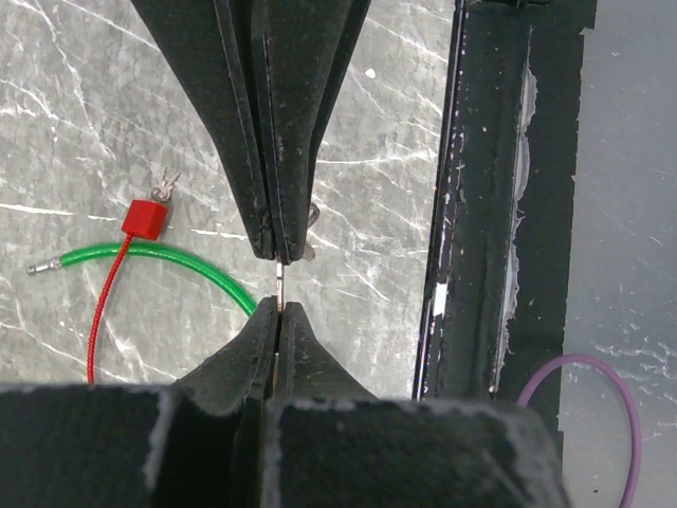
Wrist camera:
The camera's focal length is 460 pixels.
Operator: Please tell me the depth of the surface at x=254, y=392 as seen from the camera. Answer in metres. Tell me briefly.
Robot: The camera depth at the surface at x=254, y=392 is 0.076 metres.
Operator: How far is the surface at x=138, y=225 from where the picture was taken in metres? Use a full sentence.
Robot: Relative to the camera, the surface at x=138, y=225 sits at a depth of 0.384 metres.
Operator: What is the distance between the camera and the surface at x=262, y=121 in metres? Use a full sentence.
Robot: From where the picture was taken, the surface at x=262, y=121 is about 0.086 metres away.
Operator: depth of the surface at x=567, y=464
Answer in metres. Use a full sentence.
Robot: The photo places the surface at x=567, y=464 at a depth of 0.409 metres.
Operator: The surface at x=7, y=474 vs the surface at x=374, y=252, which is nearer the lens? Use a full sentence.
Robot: Between the surface at x=374, y=252 and the surface at x=7, y=474, the nearer to the camera turns out to be the surface at x=7, y=474.
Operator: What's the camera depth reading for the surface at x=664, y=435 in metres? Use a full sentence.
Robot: Looking through the camera, the surface at x=664, y=435 is about 0.418 metres away.
